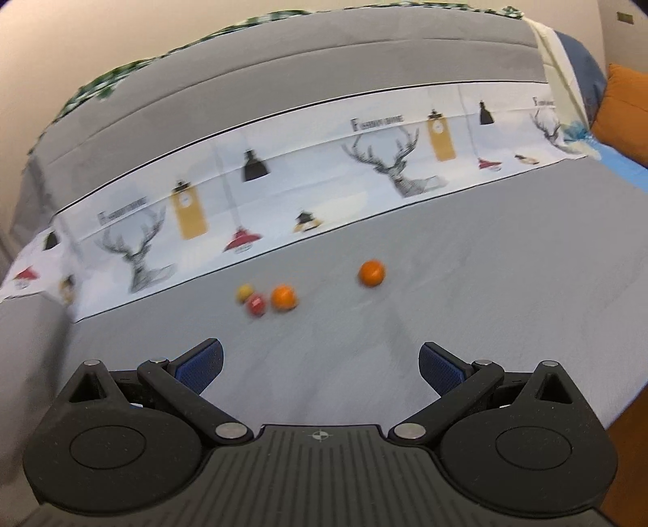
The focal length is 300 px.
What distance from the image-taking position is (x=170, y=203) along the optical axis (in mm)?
594

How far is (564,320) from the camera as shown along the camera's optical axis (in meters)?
0.297

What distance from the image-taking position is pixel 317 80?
1.839 feet

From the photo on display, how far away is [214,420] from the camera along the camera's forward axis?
0.061 m

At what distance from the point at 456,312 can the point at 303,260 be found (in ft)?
0.876

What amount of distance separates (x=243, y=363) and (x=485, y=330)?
311mm

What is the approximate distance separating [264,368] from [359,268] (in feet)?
0.689

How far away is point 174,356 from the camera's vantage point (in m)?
0.404

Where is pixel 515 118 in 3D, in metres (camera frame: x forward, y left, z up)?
(0.655, -0.550, 0.438)

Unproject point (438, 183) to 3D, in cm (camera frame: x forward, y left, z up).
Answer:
(62.1, -25.9, 19.8)

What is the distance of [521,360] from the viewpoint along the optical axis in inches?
11.05

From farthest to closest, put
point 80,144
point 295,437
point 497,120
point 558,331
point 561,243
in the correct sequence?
1. point 497,120
2. point 80,144
3. point 561,243
4. point 558,331
5. point 295,437

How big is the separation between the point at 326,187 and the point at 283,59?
12.09 inches

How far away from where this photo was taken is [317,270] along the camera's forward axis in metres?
0.488

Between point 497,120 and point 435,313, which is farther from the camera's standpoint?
point 497,120

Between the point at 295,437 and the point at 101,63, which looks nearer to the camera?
the point at 295,437

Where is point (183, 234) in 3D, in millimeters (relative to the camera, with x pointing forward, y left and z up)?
(609, 302, 81)

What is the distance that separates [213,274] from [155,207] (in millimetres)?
227

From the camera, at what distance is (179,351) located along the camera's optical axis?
41.1 centimetres

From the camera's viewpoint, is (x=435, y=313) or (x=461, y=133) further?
(x=461, y=133)

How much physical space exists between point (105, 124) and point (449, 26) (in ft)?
2.882

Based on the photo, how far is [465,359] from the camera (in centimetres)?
30.6

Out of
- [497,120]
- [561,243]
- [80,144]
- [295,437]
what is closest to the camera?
[295,437]
